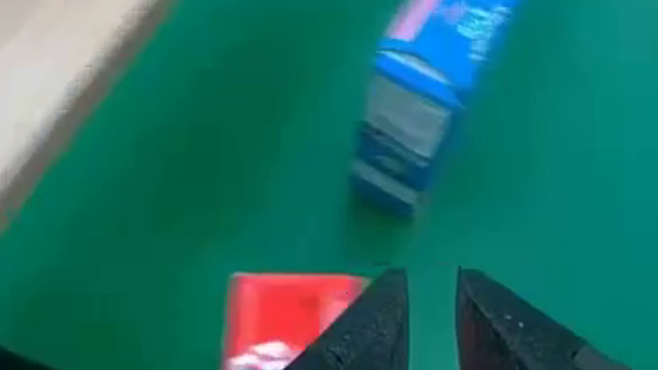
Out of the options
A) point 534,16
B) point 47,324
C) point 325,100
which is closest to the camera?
point 47,324

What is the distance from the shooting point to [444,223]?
0.321m

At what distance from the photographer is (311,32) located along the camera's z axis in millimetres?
377

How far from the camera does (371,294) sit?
9.2 cm

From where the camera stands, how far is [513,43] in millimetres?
384

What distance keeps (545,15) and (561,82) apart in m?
0.058

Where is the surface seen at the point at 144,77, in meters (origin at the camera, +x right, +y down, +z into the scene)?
(-0.109, -0.064, 0.354)

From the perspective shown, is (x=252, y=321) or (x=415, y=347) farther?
(x=415, y=347)

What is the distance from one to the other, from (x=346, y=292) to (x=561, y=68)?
27.5 centimetres

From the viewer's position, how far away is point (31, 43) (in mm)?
183

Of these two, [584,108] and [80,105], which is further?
[584,108]

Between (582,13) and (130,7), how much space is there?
33.0 centimetres

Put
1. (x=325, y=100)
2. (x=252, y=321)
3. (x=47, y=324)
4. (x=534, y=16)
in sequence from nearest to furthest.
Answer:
(x=252, y=321), (x=47, y=324), (x=325, y=100), (x=534, y=16)

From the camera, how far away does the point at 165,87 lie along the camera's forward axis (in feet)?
1.155

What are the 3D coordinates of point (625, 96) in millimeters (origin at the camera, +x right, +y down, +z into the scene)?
(200, -60, 370)

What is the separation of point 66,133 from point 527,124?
0.271 meters

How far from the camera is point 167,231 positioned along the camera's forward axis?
0.313m

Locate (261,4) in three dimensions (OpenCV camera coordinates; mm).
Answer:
(-43, -119, 386)

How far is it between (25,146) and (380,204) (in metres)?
0.191

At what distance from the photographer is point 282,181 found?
32.9 centimetres

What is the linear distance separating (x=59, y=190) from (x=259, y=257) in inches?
4.48

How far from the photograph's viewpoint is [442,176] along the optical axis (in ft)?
1.095

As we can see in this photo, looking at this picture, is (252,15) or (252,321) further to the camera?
(252,15)
